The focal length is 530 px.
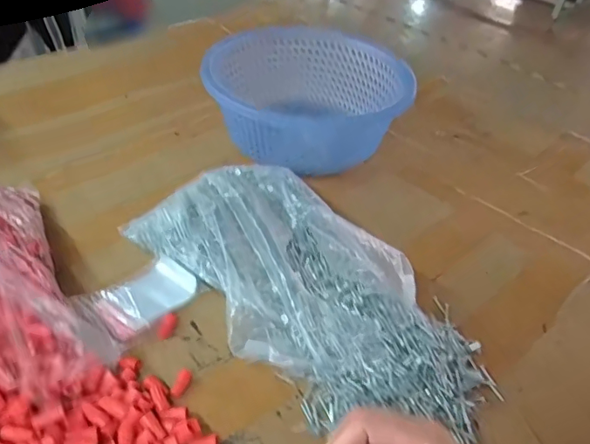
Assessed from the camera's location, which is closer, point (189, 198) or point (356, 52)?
point (189, 198)

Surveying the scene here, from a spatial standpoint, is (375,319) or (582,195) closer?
(375,319)

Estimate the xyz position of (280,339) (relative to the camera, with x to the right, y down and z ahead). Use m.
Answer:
(-0.013, 0.105, 0.471)

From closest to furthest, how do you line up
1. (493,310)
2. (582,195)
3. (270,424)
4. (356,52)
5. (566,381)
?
(270,424), (566,381), (493,310), (582,195), (356,52)

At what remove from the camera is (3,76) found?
800mm

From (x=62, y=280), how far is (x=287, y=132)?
0.34 meters

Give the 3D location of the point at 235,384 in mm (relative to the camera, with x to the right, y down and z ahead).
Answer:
(-51, 137, 445)

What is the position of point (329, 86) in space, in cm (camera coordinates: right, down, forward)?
(5.3, -20.8, 80.3)

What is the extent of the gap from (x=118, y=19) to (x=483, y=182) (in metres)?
2.00

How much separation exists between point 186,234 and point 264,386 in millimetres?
162

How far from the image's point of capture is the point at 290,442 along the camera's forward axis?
1.326 ft

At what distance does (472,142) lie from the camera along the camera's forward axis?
2.481ft

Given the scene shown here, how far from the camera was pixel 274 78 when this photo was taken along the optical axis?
79.5 cm

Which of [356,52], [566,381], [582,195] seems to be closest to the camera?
[566,381]

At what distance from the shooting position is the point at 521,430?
16.91 inches

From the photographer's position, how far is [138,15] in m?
2.25

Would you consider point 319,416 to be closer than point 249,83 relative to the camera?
Yes

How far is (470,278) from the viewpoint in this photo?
21.62 inches

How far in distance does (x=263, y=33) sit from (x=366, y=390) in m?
0.55

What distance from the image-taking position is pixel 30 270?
0.45 m

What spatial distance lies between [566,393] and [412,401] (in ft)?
0.47

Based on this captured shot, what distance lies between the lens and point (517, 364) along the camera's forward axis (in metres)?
0.47

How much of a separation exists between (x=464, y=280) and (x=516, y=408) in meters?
0.14
